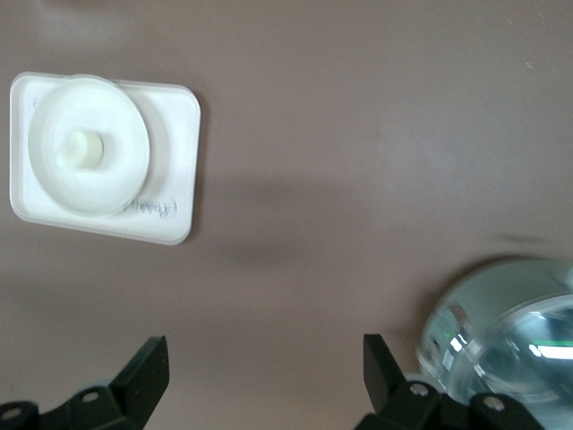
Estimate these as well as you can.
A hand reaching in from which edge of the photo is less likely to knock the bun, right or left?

right

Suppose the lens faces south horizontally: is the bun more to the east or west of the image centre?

east

